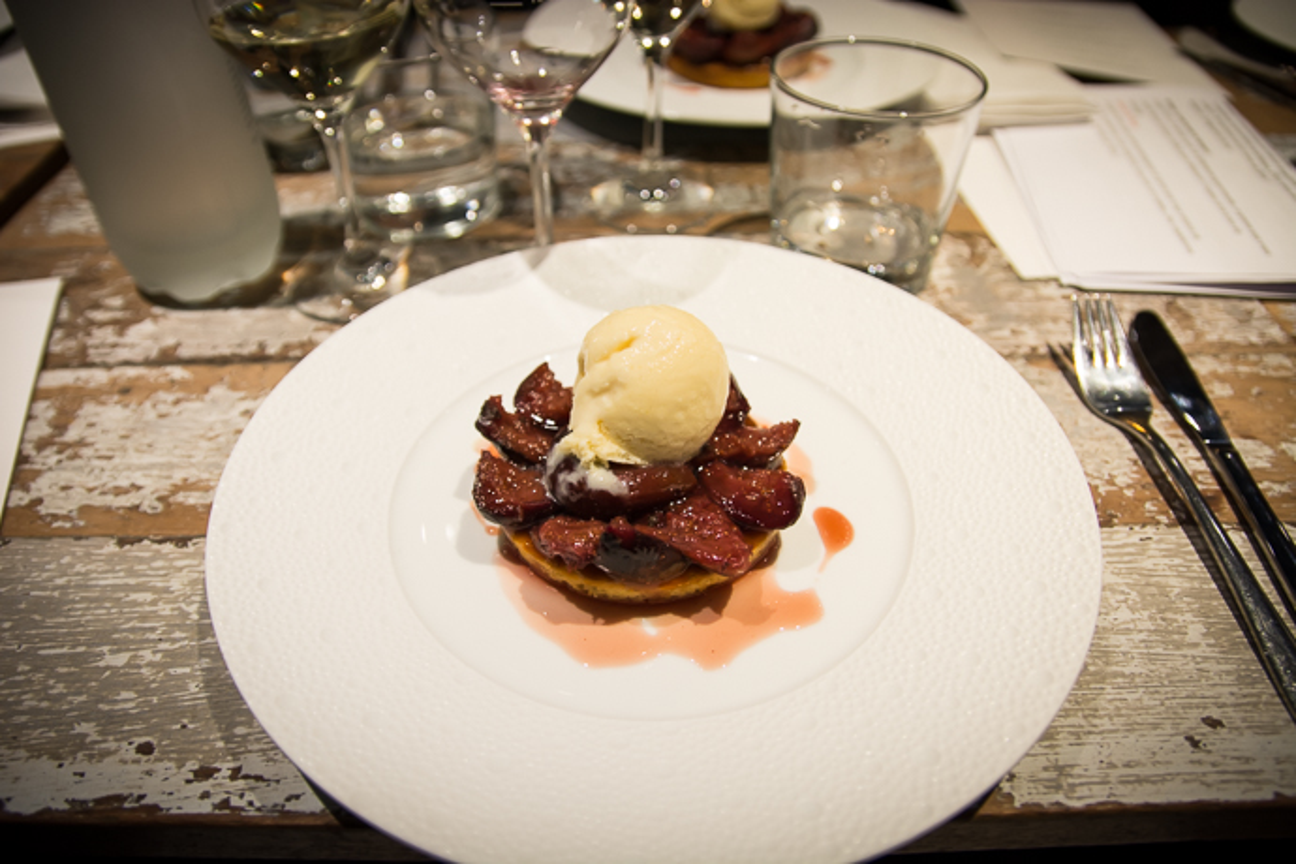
Judging by eye, the spot at (1030, 352) is 38.3 cm from the camera.
Judging by eye, the glass of water at (870, 151) is 41.7 cm from the camera.
Judging by eye, the scoop of ice cream at (647, 389) is 27.7 cm from the camera.
Judging by eye, the dessert on plate at (635, 464) is 28.9 cm from the camera.
